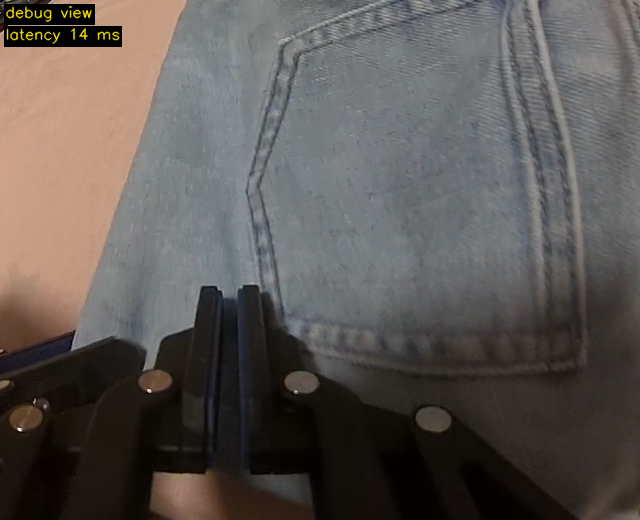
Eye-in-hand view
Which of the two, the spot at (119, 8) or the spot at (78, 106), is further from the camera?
spot at (119, 8)
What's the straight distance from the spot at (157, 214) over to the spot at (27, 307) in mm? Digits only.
97
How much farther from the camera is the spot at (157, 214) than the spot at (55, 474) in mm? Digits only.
86
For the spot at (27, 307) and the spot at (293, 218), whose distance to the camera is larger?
spot at (27, 307)
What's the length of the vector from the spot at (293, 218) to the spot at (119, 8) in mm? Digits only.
307
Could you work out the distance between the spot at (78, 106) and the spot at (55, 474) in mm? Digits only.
251
